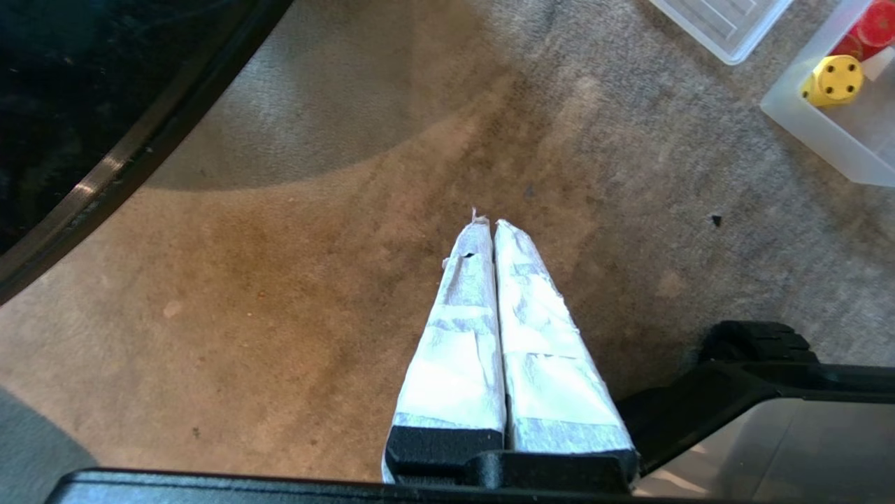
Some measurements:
Teleop here, how wide is the yellow die near [833, 78] so I can set the jaws?
A) 28 millimeters
B) 15 millimeters
C) 54 millimeters
D) 104 millimeters
-> C
